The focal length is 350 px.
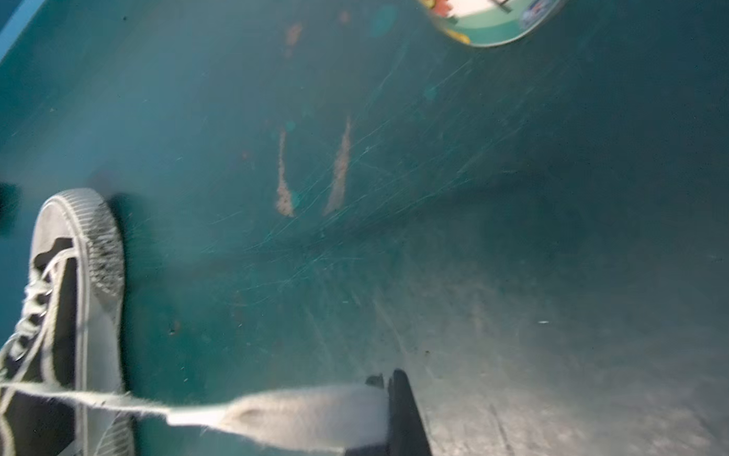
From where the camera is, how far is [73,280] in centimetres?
29.6

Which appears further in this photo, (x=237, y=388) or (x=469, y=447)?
(x=237, y=388)

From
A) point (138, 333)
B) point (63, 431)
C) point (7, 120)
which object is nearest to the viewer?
point (63, 431)

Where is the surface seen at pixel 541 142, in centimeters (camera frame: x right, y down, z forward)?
(8.2, -3.7, 15.6)

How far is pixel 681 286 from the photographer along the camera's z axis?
0.133 m

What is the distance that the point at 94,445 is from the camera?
0.933 feet

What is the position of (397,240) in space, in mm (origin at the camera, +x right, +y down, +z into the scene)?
(19, 5, 193)

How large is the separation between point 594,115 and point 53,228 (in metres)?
0.399

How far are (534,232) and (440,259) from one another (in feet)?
0.152

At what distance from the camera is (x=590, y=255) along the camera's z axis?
0.148 metres

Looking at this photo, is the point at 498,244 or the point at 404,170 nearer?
the point at 498,244

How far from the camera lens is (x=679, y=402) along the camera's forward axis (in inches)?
5.32

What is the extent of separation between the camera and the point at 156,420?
0.299 m

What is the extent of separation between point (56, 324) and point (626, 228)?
0.374 meters

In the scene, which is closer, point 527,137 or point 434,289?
point 527,137

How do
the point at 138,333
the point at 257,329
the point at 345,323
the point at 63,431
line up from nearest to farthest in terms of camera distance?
the point at 345,323 < the point at 257,329 < the point at 63,431 < the point at 138,333

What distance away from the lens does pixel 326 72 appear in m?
0.218

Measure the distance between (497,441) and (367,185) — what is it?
0.436 ft

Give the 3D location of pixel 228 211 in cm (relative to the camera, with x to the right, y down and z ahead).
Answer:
(-9.8, -1.3, 26.1)

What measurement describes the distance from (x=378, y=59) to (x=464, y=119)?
0.064 m

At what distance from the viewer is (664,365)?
5.39 inches

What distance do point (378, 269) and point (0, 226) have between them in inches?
21.50

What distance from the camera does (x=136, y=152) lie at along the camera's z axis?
0.324 meters
